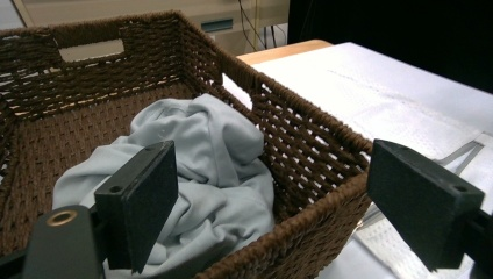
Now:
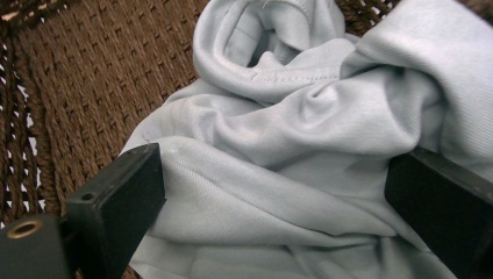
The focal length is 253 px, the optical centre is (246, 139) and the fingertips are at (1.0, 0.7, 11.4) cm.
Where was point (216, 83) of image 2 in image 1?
[140, 135]
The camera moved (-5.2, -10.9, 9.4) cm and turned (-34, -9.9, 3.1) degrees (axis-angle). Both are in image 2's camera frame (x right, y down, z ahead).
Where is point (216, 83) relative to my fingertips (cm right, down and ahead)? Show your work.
Same point in image 1: (140, 135)
Lens distortion: small
Corrected for the turn = (140, 135) rotated by (34, 9.9, -3.1) degrees = (169, -26)
Disparity in y = -26 − 83 = -109 px
Pixels from centre = -26 − 139 = -165 px
Depth = (focal length × move down − pixels from centre × move ahead) / disparity = (253 × (-10.9) − (-165) × 9.4) / (-109) = (-2757.7 − (-1551)) / (-109) = -1206.7 / (-109) = 11.1 cm
Right of the camera = (x − centre x) × depth / focal length = (216 − 246) × 11.1 / 253 = -1.3 cm
Down from the camera = (y − centre y) × depth / focal length = (83 − 139) × 11.1 / 253 = -2.5 cm
From the fingertips = (right, down, depth) − fingertips = (-1.3, -2.5, 11.1) − (1.0, 0.7, 11.4) = (-2.3, -3.2, -0.3) cm
Between the fingers? no
